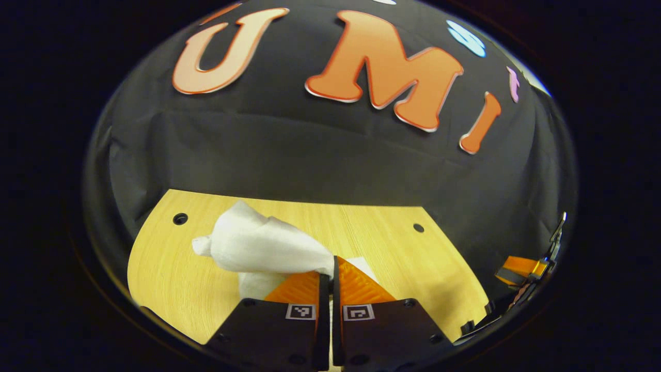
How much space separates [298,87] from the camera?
0.289 m

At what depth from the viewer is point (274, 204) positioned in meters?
0.561

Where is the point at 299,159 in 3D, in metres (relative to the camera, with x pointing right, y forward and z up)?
(-0.081, 0.428, 0.088)

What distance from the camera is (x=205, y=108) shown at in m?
0.275

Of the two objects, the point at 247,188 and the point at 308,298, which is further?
the point at 247,188

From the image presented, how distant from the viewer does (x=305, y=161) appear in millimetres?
435

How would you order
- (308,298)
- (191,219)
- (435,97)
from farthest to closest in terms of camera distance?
(191,219) → (435,97) → (308,298)

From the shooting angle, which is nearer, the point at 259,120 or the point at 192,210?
the point at 259,120

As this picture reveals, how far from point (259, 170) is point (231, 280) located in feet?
1.133

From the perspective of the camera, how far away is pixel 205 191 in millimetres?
469

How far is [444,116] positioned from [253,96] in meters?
0.514

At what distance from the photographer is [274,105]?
1.022ft

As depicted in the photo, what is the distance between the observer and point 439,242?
1.796 ft

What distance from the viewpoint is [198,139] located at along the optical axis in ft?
1.087

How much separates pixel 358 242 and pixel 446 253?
388 mm

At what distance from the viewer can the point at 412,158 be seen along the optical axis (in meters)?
0.468

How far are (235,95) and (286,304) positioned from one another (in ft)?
1.387

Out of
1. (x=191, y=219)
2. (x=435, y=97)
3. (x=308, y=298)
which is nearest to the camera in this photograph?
(x=308, y=298)

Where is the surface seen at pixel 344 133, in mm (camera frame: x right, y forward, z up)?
(36, 388, 157)

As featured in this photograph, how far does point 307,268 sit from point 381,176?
1.500 feet

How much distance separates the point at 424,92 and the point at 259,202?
0.646 m

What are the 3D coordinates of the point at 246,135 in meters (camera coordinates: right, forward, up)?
(-0.209, 0.353, 0.151)

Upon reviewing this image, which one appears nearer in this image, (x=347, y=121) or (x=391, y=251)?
(x=347, y=121)
